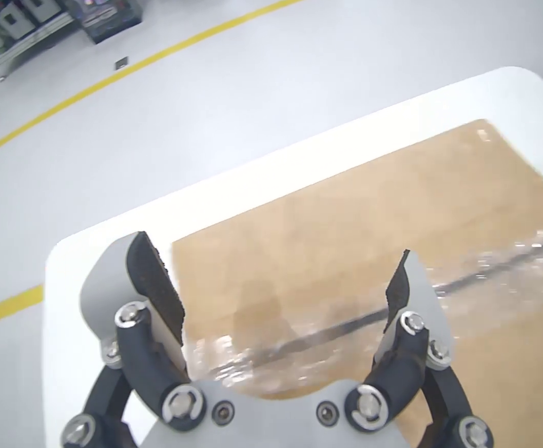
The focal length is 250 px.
[INFO] farther from viewpoint the surface at (x=509, y=0) vs the tape at (x=497, y=270): The surface at (x=509, y=0).
[INFO] farther one between the surface at (x=83, y=333) and the surface at (x=484, y=353): The surface at (x=83, y=333).
[INFO] the tape at (x=497, y=270) to the surface at (x=19, y=173) straight line: 2379 mm.
[INFO] which farther the surface at (x=19, y=173) or the surface at (x=488, y=356): The surface at (x=19, y=173).
[INFO] the surface at (x=313, y=57) depth (from camera): 1431 mm.
[INFO] depth at the surface at (x=489, y=378): 140 mm.
